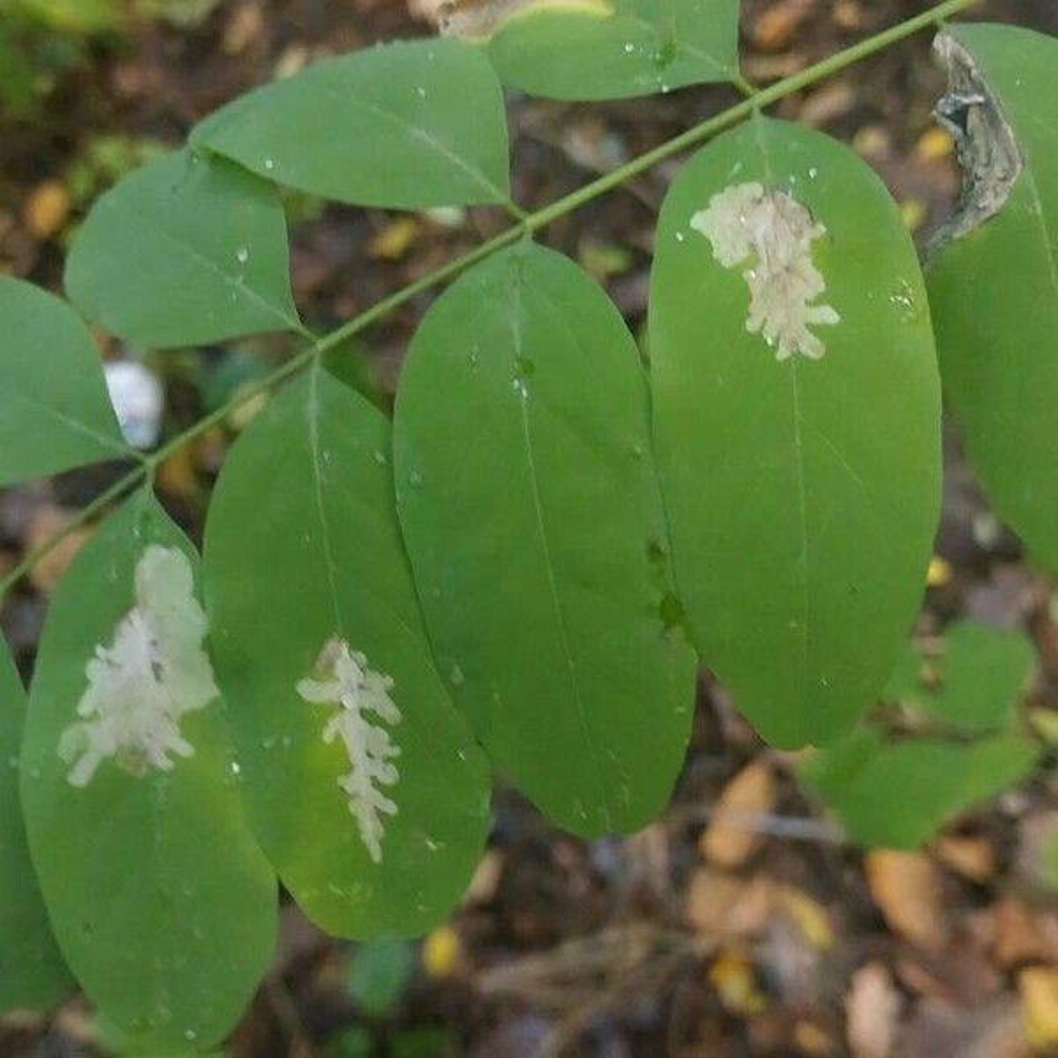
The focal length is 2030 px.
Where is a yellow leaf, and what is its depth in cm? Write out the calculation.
Position in the image: (810, 919)
Edge pixels: (787, 889), (831, 947)
Size in pixels = √((831 - 787)² + (947 - 889)²) = 73 px
True size ≈ 2.1 cm
Depth = focal length · true size / size in pixels = 2030 · 2.1 / 73 = 58.4 cm
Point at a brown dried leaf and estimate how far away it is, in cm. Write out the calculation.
Position in the image: (739, 817)
Edge pixels: (716, 864), (764, 762)
Size in pixels = √((764 - 716)² + (864 - 762)²) = 113 px
True size ≈ 3.3 cm
Depth = focal length · true size / size in pixels = 2030 · 3.3 / 113 = 59.3 cm
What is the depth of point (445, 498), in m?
0.36
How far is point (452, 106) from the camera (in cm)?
37.4
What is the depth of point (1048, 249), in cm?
34.5
